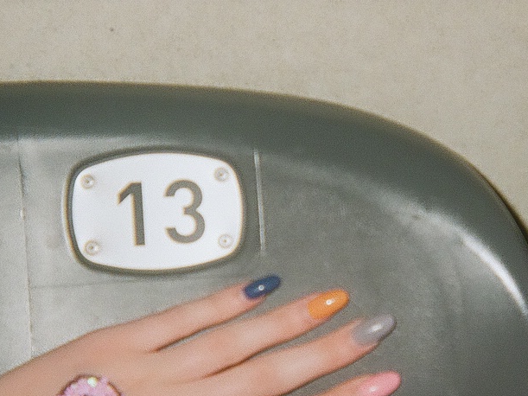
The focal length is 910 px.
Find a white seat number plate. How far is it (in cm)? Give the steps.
Location: (155, 212)
Edges: (67, 215), (243, 207)
Span in the image = √((243 - 67)² + (215 - 207)²) = 176 px
Real span ≈ 7.1 cm
Distance from the camera = focal length · real span / span in the image = 910 · 7.1 / 176 = 36.7 cm
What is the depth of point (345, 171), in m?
0.368
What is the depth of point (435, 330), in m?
0.373
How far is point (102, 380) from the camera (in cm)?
36.3
